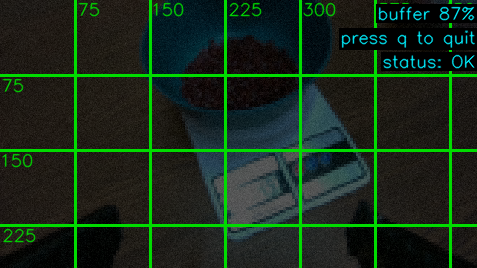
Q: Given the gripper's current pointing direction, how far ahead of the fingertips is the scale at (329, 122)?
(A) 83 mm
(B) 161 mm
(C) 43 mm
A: (B) 161 mm
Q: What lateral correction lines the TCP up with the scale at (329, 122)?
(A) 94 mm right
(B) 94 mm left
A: (A) 94 mm right
